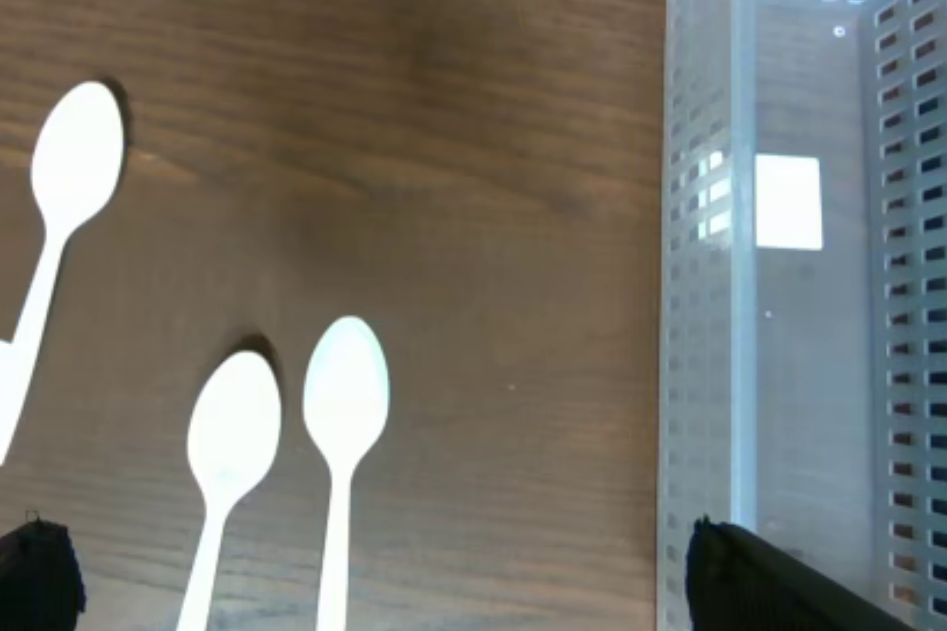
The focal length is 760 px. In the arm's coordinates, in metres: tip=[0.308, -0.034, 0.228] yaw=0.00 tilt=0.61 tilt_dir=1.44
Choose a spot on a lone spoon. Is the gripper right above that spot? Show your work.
Lone spoon: at (75, 144)
Spot straight below the gripper: (319, 454)
Error right in the picture ≈ -0.110 m
Error up in the picture ≈ 0.133 m
Picture right, in the arm's axes = (cos(yaw), sin(yaw)) = (cos(0.00), sin(0.00)) = (1.000, 0.000)
Picture up, in the arm's axes = (-sin(yaw), cos(yaw)) = (0.000, 1.000)
Move = error right × picture right + error up × picture up = -0.110 × (1.000, 0.000) + 0.133 × (0.000, 1.000) = (-0.110, 0.133) m
Goal = tip + move = (0.308, -0.034) + (-0.110, 0.133) = (0.198, 0.099) m
Length of the move = √((-0.110)² + 0.133²) = 0.173 m
Lined up (within 0.02 m)? 0.173 ≥ 0.02, so no
